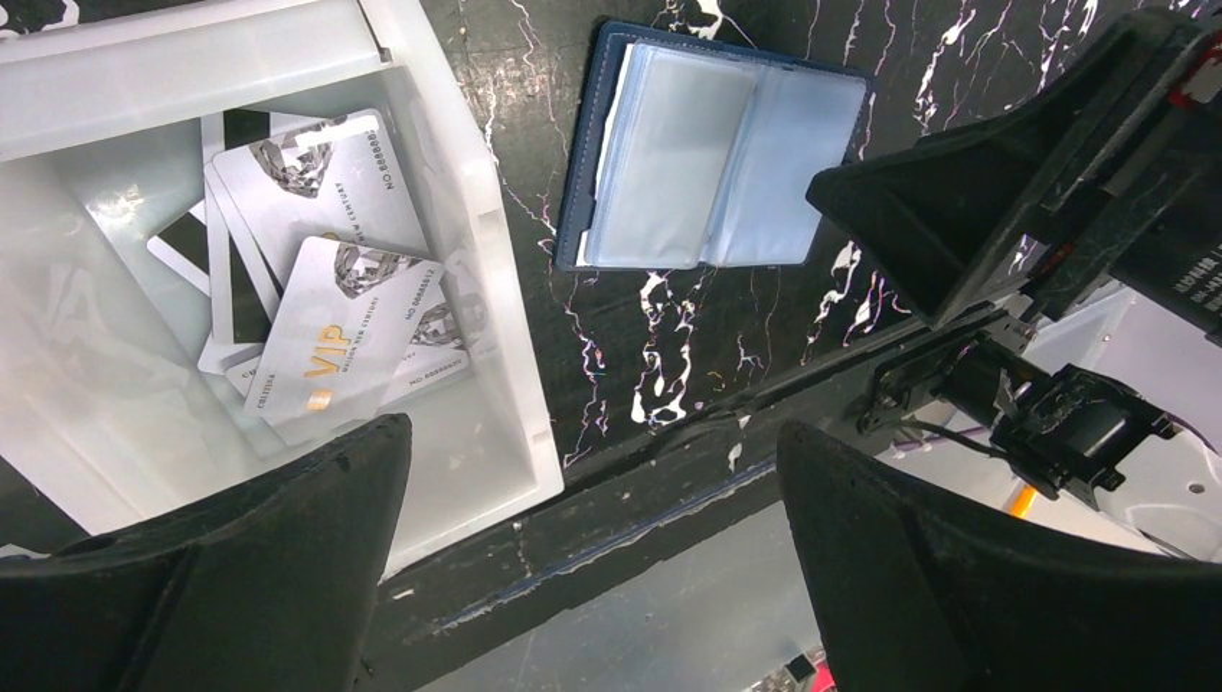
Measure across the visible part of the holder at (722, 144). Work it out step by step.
True size ≈ 9.8 cm
Edges: (689, 268), (734, 48)
Size in the image = √((734 − 689)² + (268 − 48)²) = 225 px
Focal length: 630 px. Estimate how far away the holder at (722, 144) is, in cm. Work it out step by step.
Distance = focal length × true size ÷ size in the image = 630 × 9.8 ÷ 225 = 27.4 cm
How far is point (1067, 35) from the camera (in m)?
0.37
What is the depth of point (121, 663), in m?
0.06
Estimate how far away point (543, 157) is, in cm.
25.4
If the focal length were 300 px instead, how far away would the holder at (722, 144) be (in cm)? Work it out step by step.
Distance = focal length × true size ÷ size in the image = 300 × 9.8 ÷ 225 = 13.1 cm
